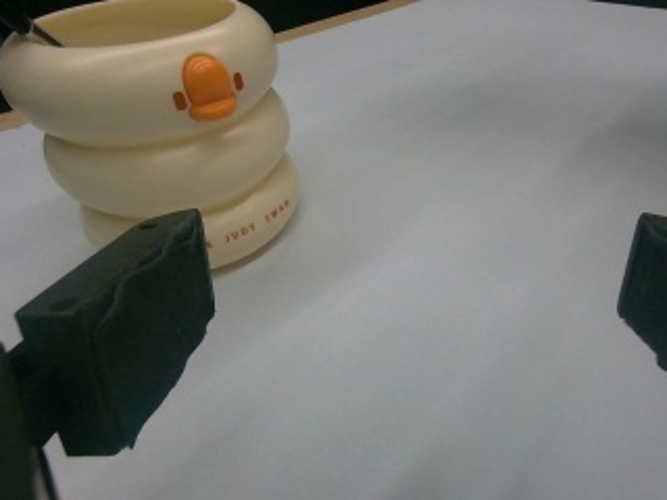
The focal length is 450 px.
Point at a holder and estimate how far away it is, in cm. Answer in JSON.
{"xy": [165, 136], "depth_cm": 16.3}
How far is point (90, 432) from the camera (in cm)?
6.3
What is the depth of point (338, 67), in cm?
42.0
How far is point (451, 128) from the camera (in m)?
0.321
